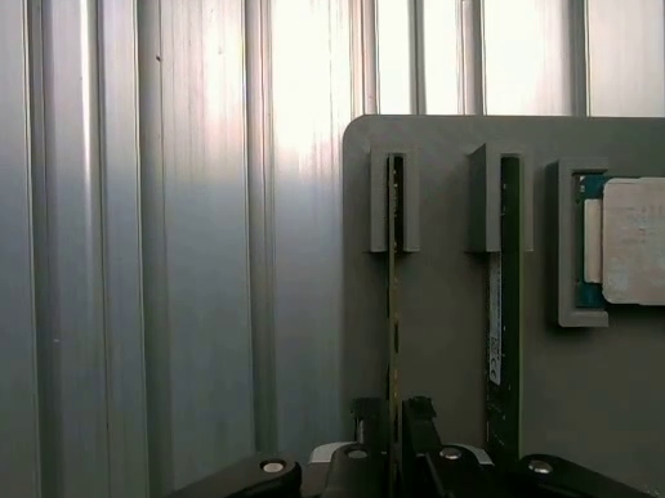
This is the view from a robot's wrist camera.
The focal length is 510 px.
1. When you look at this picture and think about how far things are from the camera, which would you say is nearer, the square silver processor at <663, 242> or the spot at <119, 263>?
square silver processor at <663, 242>
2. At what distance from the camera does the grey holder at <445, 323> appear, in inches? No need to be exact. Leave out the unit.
7
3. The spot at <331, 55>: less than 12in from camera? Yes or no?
yes
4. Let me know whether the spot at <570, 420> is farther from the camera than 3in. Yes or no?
yes
